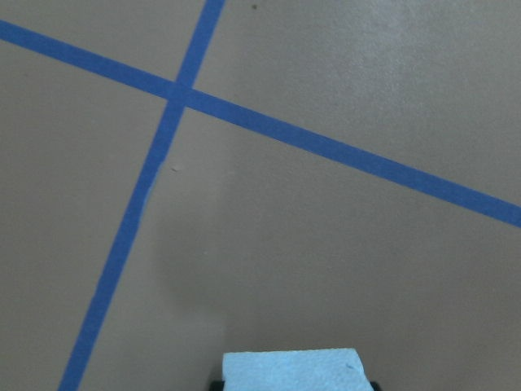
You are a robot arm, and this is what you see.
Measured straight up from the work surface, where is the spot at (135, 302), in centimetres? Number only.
0.0
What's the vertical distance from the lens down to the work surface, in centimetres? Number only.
19.5
